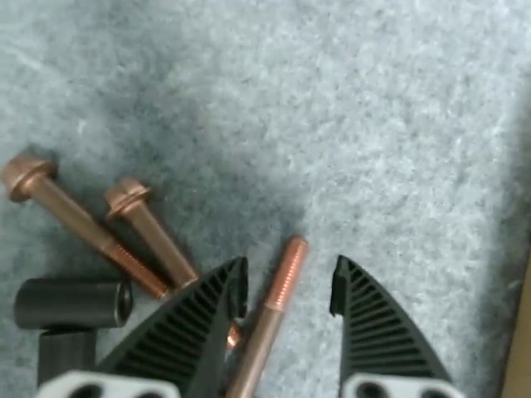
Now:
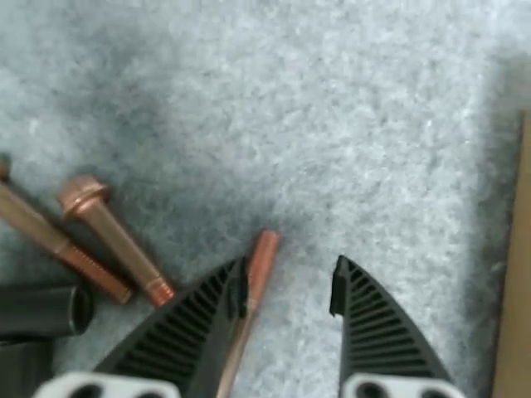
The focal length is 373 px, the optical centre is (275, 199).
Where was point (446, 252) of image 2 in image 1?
[466, 267]
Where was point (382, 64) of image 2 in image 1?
[417, 77]
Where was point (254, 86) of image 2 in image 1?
[290, 95]
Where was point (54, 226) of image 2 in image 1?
[98, 223]
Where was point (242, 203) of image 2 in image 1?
[274, 210]
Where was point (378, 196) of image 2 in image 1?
[404, 210]
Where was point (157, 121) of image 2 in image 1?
[196, 126]
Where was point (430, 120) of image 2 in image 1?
[460, 136]
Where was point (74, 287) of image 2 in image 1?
[119, 283]
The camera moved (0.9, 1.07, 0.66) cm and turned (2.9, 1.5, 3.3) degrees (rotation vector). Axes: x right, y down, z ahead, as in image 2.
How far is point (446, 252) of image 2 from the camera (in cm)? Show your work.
Match in image 1: (466, 267)
Lens distortion: small
Without the rotation = (466, 267) rotated by (-2.9, -1.5, -3.3) degrees = (460, 275)
Parallax in y = 275 − 252 = 23 px
Pixels from centre = 275 − 199 = 76 px
Depth = (focal length × move down − pixels from centre × move ahead) / parallax = (373 × 1.07 − 76 × 0.66) / 23 = (399.11 − 50.16) / 23 = 348.95 / 23 = 15.2 cm
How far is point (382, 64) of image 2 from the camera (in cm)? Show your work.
Match in image 1: (417, 77)
Lens distortion: small
Without the rotation = (417, 77) rotated by (-2.9, -1.5, -3.3) degrees = (397, 91)
Parallax in y = 91 − 64 = 27 px
Pixels from centre = 91 − 199 = -108 px
Depth = (focal length × move down − pixels from centre × move ahead) / parallax = (373 × 1.07 − (-108) × 0.66) / 27 = (399.11 − (-71.28)) / 27 = 470.39 / 27 = 17.4 cm
